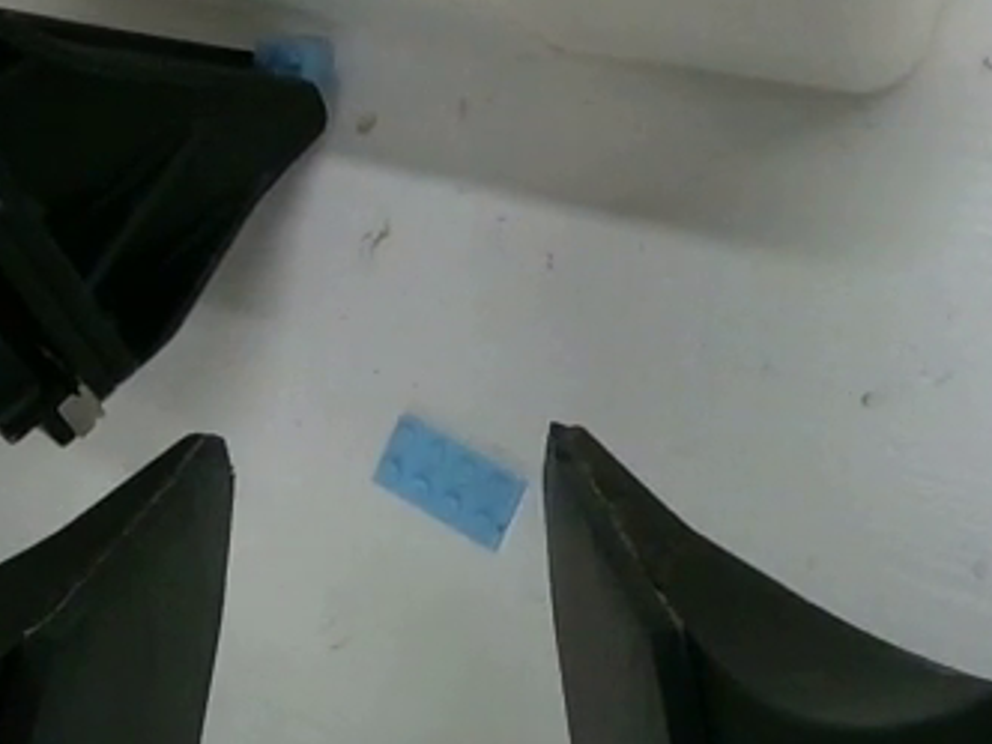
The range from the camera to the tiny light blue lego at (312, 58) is 0.277 m.
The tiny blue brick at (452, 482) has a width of 0.015 m.
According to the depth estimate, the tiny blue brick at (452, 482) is 0.243 m from the camera.
